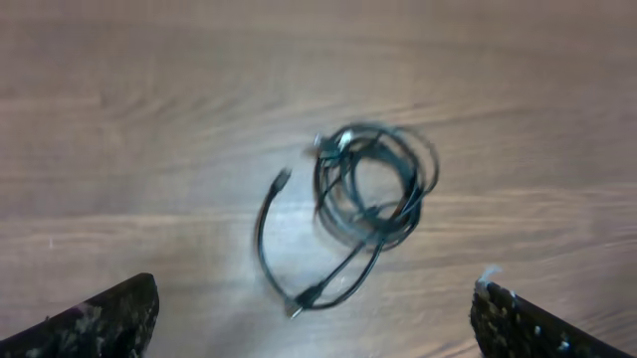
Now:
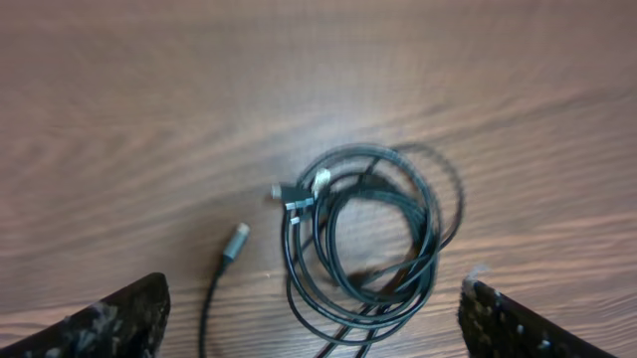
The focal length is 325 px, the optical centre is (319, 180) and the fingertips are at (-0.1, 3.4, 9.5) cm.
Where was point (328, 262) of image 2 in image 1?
[351, 196]
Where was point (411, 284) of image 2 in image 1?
[404, 218]
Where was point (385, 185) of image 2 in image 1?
[387, 151]
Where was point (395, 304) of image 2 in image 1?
[393, 233]
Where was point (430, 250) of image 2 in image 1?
[416, 196]
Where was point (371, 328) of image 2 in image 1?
[379, 241]
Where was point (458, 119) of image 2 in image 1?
[434, 114]
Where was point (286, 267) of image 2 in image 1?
[317, 199]
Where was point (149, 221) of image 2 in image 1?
[222, 159]
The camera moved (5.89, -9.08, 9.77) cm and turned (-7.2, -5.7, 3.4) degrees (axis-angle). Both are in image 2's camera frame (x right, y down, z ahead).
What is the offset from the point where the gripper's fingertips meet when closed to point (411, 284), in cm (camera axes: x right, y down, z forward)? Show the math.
Match in image 1: (404, 218)
Lens distortion: small
Without the rotation = (404, 218) rotated by (7.2, 5.7, -3.4) degrees = (440, 171)
Disparity in y = 171 − 284 = -113 px
Pixels from centre = 171 − 180 = -9 px
Depth = (focal length × move down − pixels from centre × move ahead) / disparity = (325 × (-9.08) − (-9) × 9.77) / (-113) = (-2951 − (-87.93)) / (-113) = -2863.07 / (-113) = 25.3 cm
Right of the camera = (x − centre x) × depth / focal length = (411 − 319) × 25.3 / 325 = 7.2 cm
Down from the camera = (y − centre y) × depth / focal length = (284 − 180) × 25.3 / 325 = 8.1 cm
Offset = (right, down, depth) − fingertips = (7.2, 8.1, 25.3) − (-0.1, 3.4, 9.5) = (7.3, 4.7, 15.8) cm
If I closed now, would that point be between the fingertips? no
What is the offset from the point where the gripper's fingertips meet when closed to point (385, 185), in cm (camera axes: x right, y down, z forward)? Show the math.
Match in image 1: (387, 151)
Lens distortion: small
Without the rotation = (387, 151) rotated by (7.2, 5.7, -3.4) degrees = (420, 103)
Disparity in y = 103 − 185 = -82 px
Pixels from centre = 103 − 180 = -77 px
Depth = (focal length × move down − pixels from centre × move ahead) / disparity = (325 × (-9.08) − (-77) × 9.77) / (-82) = (-2951 − (-752.29)) / (-82) = -2198.71 / (-82) = 26.8 cm
Right of the camera = (x − centre x) × depth / focal length = (385 − 319) × 26.8 / 325 = 5.4 cm
Down from the camera = (y − centre y) × depth / focal length = (185 − 180) × 26.8 / 325 = 0.4 cm
Offset = (right, down, depth) − fingertips = (5.4, 0.4, 26.8) − (-0.1, 3.4, 9.5) = (5.5, -3.0, 17.3) cm
If I closed now, would that point be between the fingertips? no
